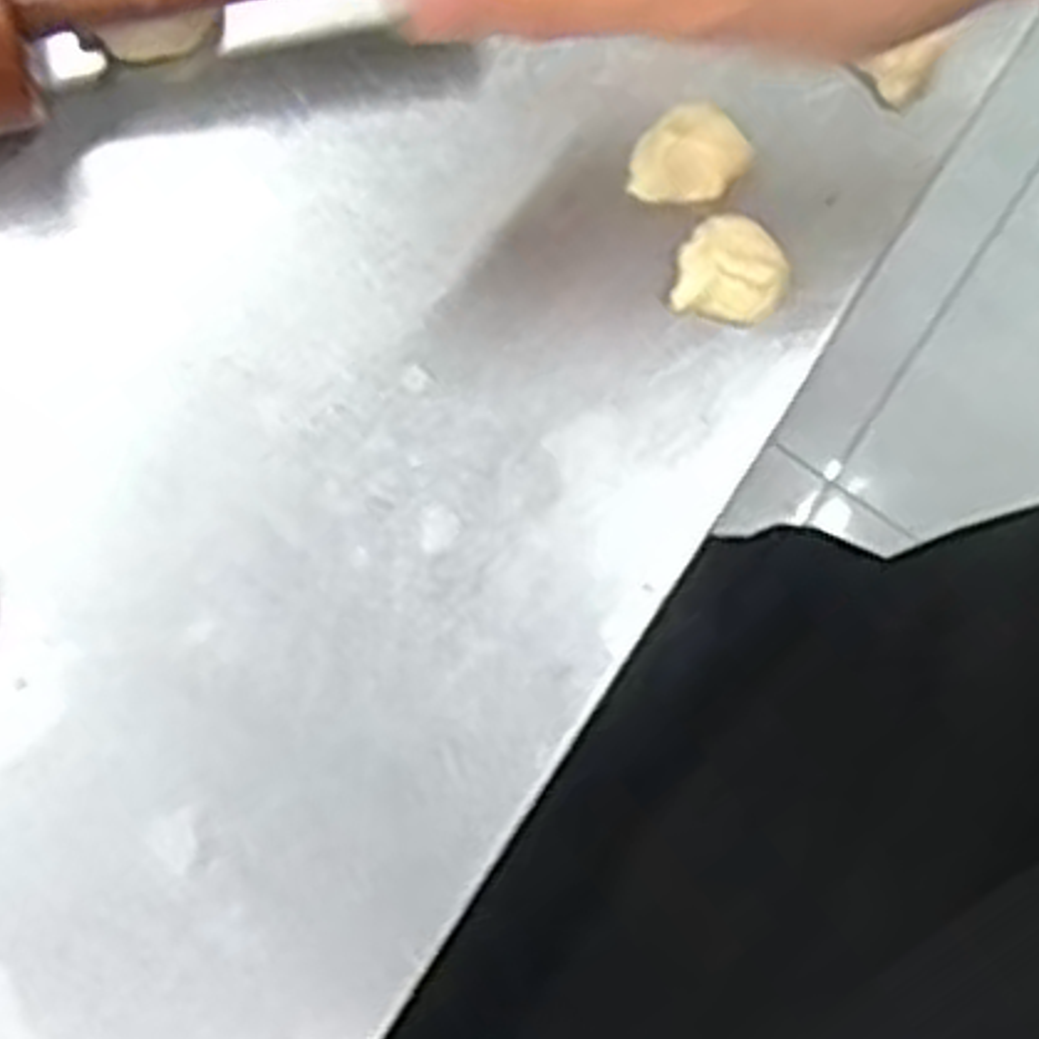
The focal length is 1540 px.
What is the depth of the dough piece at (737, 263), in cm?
39.7
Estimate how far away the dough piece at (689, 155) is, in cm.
40.2
